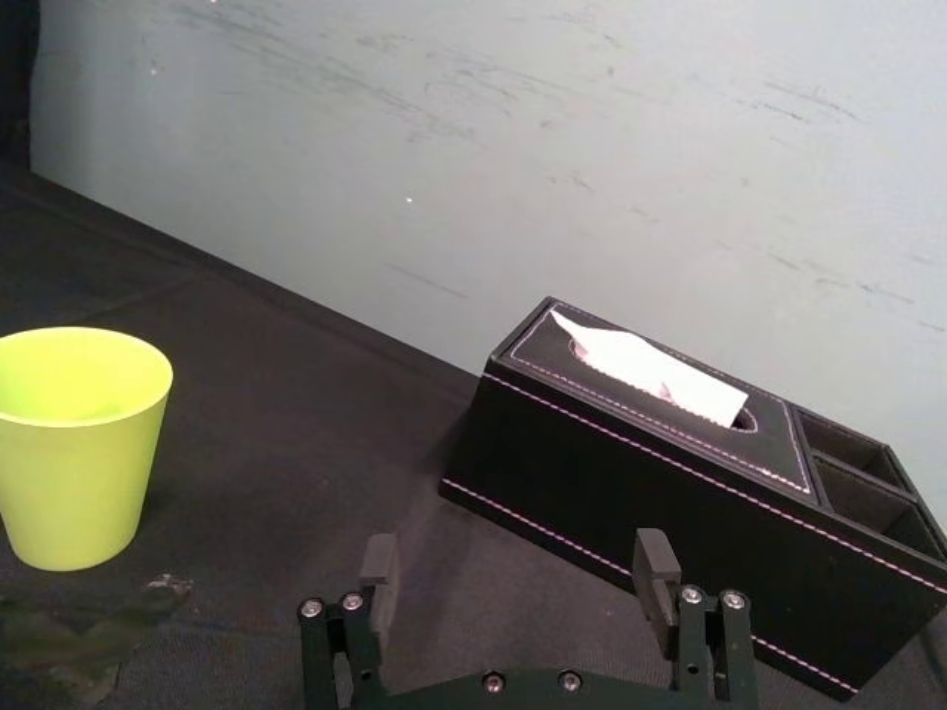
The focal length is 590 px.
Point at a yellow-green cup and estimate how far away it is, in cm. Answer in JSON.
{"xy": [74, 445], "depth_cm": 19.3}
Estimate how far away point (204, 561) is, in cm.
25.3
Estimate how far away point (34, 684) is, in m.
0.194
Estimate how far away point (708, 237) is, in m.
0.615
